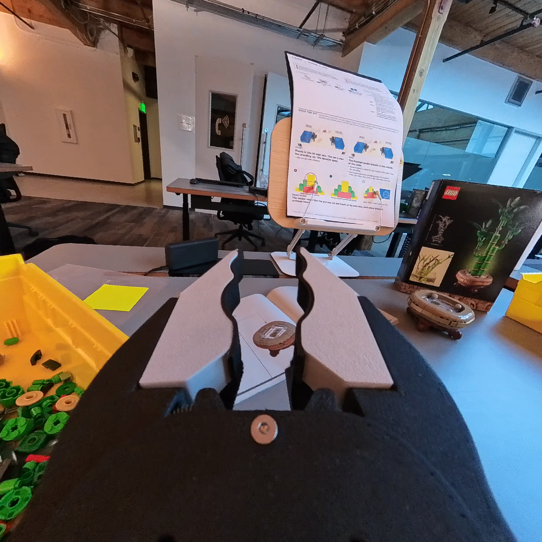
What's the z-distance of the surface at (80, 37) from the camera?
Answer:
4.59 m.
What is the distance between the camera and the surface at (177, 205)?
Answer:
4.34 m.
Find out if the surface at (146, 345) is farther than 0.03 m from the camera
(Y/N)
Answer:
Y.
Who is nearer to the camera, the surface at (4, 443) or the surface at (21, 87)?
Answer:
The surface at (4, 443).
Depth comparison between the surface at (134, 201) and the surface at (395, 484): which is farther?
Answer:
The surface at (134, 201).
